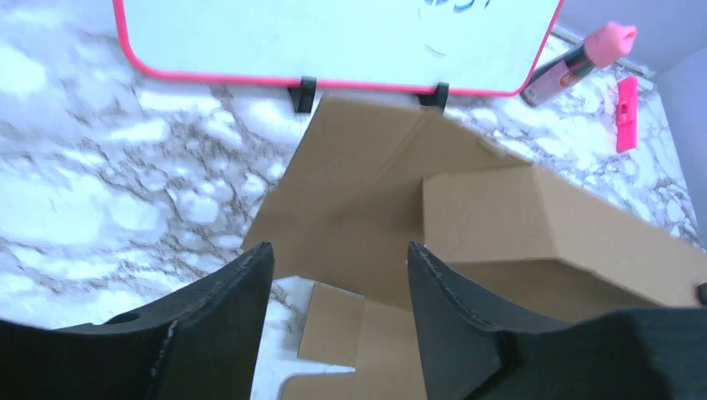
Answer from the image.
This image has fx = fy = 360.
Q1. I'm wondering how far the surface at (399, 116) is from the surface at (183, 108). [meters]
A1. ~0.201 meters.

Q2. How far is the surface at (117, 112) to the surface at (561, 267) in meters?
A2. ~0.303 meters.

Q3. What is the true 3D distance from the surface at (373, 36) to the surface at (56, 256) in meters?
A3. ~0.288 meters.

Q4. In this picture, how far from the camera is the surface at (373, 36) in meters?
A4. ~0.317 meters.

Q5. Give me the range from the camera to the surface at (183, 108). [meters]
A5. ~0.285 meters.

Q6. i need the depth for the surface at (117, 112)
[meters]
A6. ~0.263 meters.

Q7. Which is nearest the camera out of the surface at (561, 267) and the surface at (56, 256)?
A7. The surface at (561, 267).

